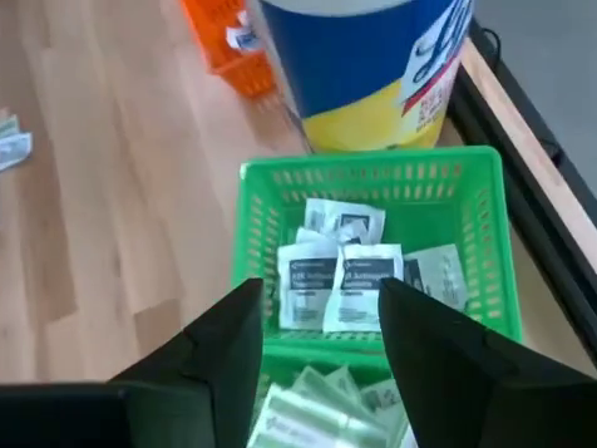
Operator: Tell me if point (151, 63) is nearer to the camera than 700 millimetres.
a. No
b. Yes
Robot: b
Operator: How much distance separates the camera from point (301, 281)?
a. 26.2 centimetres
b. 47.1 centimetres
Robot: a
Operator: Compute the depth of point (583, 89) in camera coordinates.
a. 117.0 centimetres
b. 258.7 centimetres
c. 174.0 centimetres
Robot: a
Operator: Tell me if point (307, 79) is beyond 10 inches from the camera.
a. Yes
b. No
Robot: b
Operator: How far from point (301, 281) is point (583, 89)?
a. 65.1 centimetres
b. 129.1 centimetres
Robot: b
